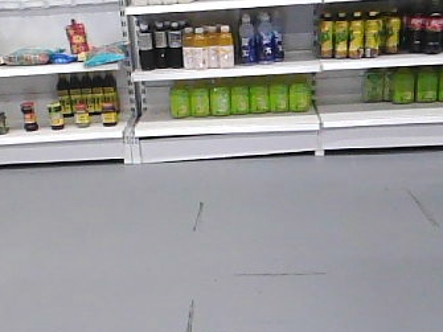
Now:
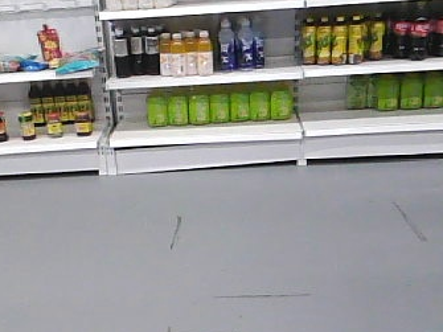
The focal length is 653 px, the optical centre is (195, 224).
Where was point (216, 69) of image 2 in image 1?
[236, 62]
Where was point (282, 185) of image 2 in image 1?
[300, 174]
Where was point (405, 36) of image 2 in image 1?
[420, 31]
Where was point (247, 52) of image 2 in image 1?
[267, 46]
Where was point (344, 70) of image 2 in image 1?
[361, 64]
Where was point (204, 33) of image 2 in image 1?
[225, 28]
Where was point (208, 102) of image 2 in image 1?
[229, 94]
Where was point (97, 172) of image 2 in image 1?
[122, 161]
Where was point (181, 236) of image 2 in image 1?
[203, 220]
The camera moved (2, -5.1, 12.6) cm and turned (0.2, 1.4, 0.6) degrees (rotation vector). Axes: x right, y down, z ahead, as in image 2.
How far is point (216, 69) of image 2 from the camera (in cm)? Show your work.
Same point in image 1: (236, 62)
Lens distortion: small
Corrected for the turn = (236, 62) rotated by (-0.2, -1.4, -0.6) degrees = (218, 64)
Shift in y = 64 - 69 = -5 px, too small to triangulate
Depth by eye: about 303.3 cm
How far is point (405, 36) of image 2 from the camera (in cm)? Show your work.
Same point in image 1: (420, 31)
Lens distortion: small
Corrected for the turn = (420, 31) rotated by (-0.2, -1.4, -0.6) degrees = (400, 33)
Shift in x = 400 - 405 = -5 px, too small to triangulate
Depth by eye: about 293.0 cm
